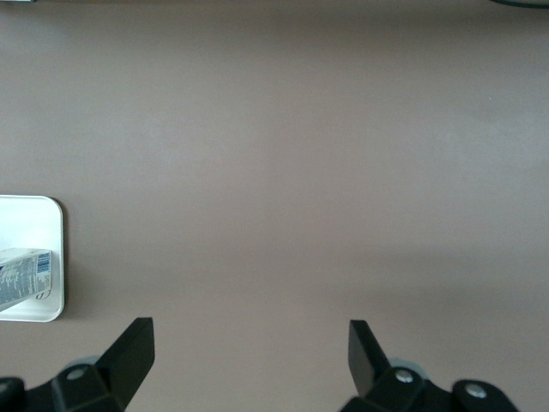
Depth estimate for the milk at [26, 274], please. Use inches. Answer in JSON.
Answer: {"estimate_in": 20.5}
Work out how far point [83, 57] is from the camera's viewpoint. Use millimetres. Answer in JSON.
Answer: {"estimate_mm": 550}
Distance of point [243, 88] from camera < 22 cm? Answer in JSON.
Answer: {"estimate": false}
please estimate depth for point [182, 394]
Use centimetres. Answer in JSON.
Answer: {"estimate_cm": 57.8}
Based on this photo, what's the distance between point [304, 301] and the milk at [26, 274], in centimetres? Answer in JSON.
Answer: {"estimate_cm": 44.8}
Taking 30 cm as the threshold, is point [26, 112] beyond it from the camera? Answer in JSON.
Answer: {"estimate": true}
